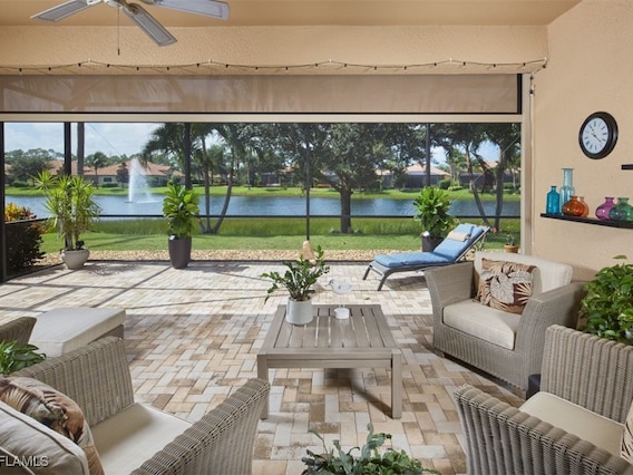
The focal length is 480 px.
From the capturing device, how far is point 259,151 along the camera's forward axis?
12.9m

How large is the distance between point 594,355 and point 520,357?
876 mm

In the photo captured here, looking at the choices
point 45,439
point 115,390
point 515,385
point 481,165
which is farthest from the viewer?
point 481,165

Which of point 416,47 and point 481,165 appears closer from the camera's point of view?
point 416,47

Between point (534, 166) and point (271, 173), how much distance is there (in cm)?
886

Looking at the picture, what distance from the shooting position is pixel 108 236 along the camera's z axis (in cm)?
1312

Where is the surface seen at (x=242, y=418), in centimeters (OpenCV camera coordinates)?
(-24, 59, 158)

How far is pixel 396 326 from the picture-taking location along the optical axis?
449 cm

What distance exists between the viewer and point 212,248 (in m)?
12.8

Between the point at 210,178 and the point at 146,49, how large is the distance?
7.93 m

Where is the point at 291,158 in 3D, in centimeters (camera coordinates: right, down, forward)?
(-67, -211, 1301)

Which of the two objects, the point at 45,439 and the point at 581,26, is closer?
the point at 45,439

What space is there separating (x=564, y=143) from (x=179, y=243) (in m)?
5.48

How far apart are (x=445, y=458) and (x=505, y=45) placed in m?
4.21

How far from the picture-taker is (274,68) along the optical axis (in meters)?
5.06

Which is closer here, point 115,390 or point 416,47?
point 115,390

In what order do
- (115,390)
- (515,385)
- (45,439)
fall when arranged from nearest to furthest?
1. (45,439)
2. (115,390)
3. (515,385)

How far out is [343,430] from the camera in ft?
8.31

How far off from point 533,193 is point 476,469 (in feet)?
13.3

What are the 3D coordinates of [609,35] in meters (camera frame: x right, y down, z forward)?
(2.31, -1.60, 3.77)

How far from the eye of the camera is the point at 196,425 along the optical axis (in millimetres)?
1467

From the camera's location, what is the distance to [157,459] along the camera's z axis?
1.27 metres

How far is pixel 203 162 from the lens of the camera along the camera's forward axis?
12.7 meters
